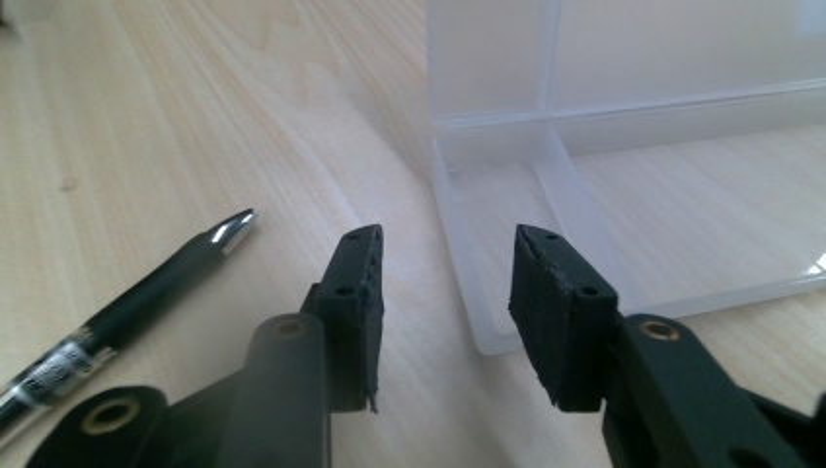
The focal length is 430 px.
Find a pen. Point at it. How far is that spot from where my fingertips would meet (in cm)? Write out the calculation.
Where the fingertips would meet: at (445, 258), depth ≈ 11.2 cm
Pen: at (86, 348), depth ≈ 11.1 cm
Ahead = object depth - fingertip depth = 11.1 - 11.2 = -0.1 cm
Right of the fingertips ≈ -9.5 cm
Down from the fingertips ≈ 2.4 cm
Distance = √(ahead² + right² + down²) = √((-0.1)² + (-9.5)² + 2.4²) = 9.8 cm
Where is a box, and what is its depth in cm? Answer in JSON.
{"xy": [630, 112], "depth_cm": 16.2}
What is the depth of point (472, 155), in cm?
16.0
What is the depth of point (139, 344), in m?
0.122
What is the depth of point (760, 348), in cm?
13.1
